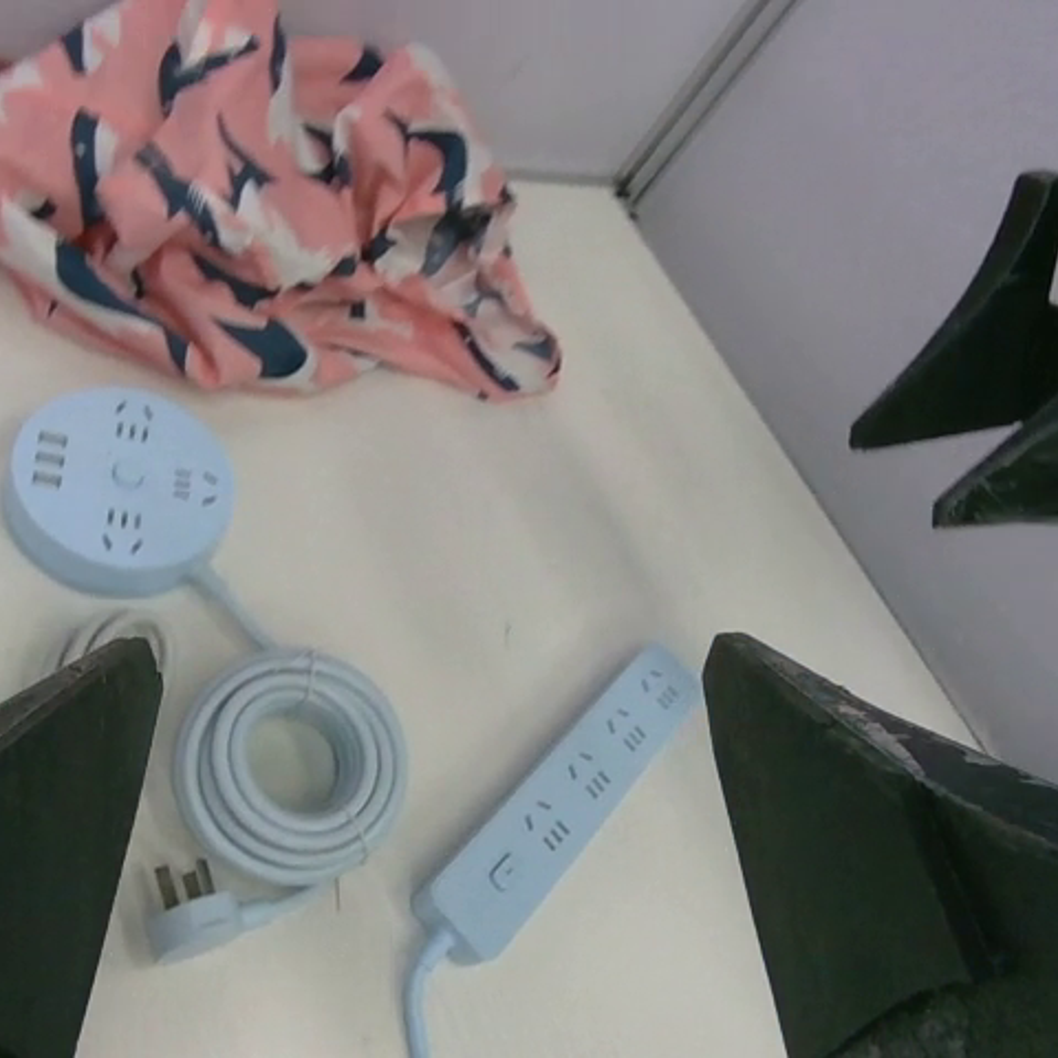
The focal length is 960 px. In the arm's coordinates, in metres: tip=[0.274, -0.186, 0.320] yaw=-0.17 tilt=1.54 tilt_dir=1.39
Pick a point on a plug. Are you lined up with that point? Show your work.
Plug: pixel (197, 920)
Spot straight below the gripper: (100, 1012)
Error right in the image ≈ 0.026 m
Error up in the image ≈ 0.030 m
Image right, in the arm's axes = (cos(yaw), sin(yaw)) = (cos(-0.17), sin(-0.17)) = (0.986, -0.169)
Image up, in the arm's axes = (-sin(yaw), cos(yaw)) = (0.169, 0.986)
Move = error right * image right + error up * image up = 0.026 * (0.986, -0.169) + 0.030 * (0.169, 0.986) = (0.031, 0.025) m
Goal = tip + move = (0.274, -0.186) + (0.031, 0.025) = (0.305, -0.161) m
Distance to move = sqrt(0.031^2 + 0.025^2) = 0.040 m
Lined up (within 0.02 m)? 0.040 >= 0.02, so no
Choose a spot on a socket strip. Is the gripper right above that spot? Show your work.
Socket strip: pixel (477, 904)
Spot straight below the gripper: (100, 1012)
Error right in the image ≈ 0.154 m
Error up in the image ≈ 0.053 m
Image right, in the arm's axes = (cos(yaw), sin(yaw)) = (cos(-0.17), sin(-0.17)) = (0.986, -0.169)
Image up, in the arm's axes = (-sin(yaw), cos(yaw)) = (0.169, 0.986)
Move = error right * image right + error up * image up = 0.154 * (0.986, -0.169) + 0.053 * (0.169, 0.986) = (0.161, 0.026) m
Goal = tip + move = (0.274, -0.186) + (0.161, 0.026) = (0.435, -0.160) m
Distance to move = sqrt(0.161^2 + 0.026^2) = 0.163 m
Lined up (within 0.02 m)? 0.163 >= 0.02, so no
